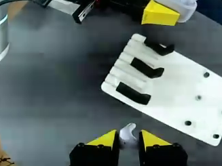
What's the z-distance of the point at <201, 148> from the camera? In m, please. Maybe 0.245 m.
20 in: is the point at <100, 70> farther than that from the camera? no
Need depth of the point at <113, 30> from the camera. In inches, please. 13.8 in.
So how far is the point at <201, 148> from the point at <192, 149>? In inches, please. Just about 0.9 in.
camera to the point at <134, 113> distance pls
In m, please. It's roughly 0.289 m from the lens.
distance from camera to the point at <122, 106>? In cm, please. Approximately 29.7 cm.
